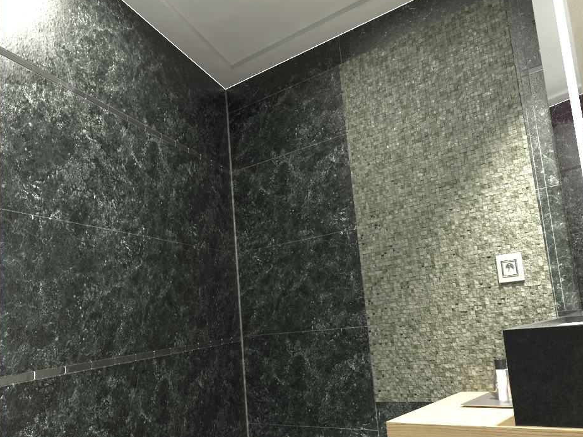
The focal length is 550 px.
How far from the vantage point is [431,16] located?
2.85 metres

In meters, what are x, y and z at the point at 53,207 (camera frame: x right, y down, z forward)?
(-0.89, -0.04, 2.24)

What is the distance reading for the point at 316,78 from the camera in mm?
3405

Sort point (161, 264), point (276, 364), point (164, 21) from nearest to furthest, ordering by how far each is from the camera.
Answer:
point (161, 264), point (164, 21), point (276, 364)

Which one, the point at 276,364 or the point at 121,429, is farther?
the point at 276,364

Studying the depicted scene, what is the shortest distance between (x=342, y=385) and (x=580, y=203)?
164cm

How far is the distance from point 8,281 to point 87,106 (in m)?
0.87

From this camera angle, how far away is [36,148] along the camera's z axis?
220 cm

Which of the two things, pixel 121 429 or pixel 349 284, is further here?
pixel 349 284

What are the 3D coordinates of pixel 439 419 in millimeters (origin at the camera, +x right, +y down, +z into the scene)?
(559, 766, 2038)

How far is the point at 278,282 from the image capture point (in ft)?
11.5

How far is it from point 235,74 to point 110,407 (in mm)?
2254

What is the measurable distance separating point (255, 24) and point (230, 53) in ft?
1.27

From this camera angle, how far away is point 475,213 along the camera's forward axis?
2.59 metres

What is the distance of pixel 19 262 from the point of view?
205cm

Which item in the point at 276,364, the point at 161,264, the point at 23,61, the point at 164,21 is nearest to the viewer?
the point at 23,61

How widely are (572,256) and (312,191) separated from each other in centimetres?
159

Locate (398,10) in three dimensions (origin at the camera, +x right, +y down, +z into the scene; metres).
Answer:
(0.59, -1.15, 3.00)

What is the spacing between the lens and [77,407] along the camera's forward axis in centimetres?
221

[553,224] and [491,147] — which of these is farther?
[491,147]

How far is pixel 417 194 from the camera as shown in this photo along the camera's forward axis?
283 cm

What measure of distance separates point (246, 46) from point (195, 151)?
72 cm

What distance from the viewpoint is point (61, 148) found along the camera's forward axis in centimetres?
232
